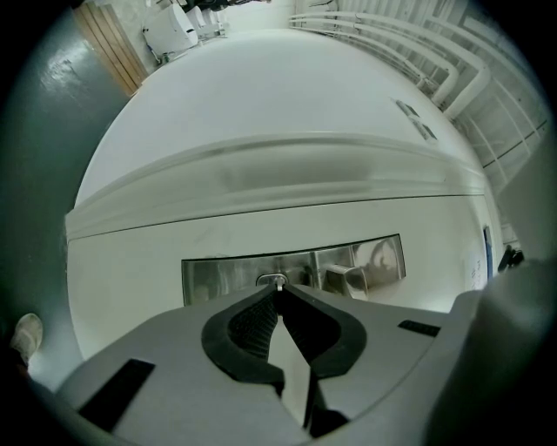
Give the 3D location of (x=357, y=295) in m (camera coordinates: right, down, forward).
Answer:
(0.068, 0.063, 0.094)

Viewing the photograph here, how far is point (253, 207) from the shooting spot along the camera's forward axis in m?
0.18

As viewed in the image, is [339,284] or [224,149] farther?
[224,149]

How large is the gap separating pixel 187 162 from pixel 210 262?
15.9cm

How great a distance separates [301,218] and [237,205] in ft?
0.30

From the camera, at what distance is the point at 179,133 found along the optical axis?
0.641ft

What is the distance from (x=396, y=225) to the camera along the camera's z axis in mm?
174

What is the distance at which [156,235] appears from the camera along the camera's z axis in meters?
0.17

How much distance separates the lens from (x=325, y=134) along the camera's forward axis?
0.18 metres

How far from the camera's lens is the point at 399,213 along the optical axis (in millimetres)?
179

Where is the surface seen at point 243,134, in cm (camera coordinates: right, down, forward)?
(-5.4, -13.8, 18.3)

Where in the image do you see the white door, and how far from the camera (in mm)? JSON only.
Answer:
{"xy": [287, 105], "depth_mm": 199}

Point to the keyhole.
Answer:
[271, 280]

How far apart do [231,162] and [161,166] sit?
13.5cm

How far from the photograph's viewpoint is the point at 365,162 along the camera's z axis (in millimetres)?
180

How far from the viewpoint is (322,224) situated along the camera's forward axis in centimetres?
17.5

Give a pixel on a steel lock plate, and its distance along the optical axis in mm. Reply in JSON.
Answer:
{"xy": [217, 277], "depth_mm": 156}

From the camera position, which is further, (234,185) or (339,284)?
(234,185)

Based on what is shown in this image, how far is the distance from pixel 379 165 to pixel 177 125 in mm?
404
